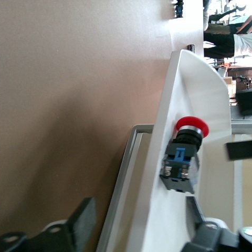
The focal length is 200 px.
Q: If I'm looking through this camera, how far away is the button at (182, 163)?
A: 190 millimeters
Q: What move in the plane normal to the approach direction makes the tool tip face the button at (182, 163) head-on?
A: 37 millimeters right / 27 millimeters up
